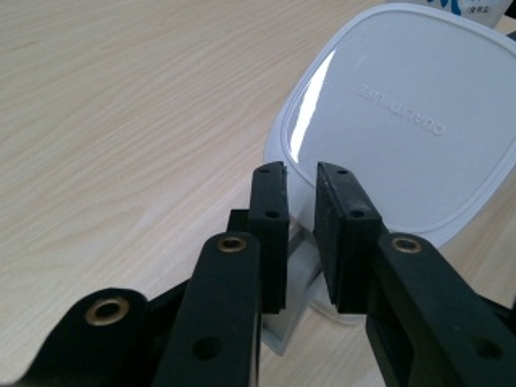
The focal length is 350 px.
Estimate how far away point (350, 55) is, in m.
0.12
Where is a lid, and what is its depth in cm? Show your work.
Position in the image: (413, 108)
Opposite edges: (310, 68), (494, 190)
Size in pixels = sqrt((494 - 310)^2 + (190 - 68)^2) = 221 px
Real size: about 7.0 cm
Depth = focal length * real size / size in pixels = 350 * 7.0 / 221 = 11.1 cm
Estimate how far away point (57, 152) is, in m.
0.27
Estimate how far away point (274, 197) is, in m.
0.09
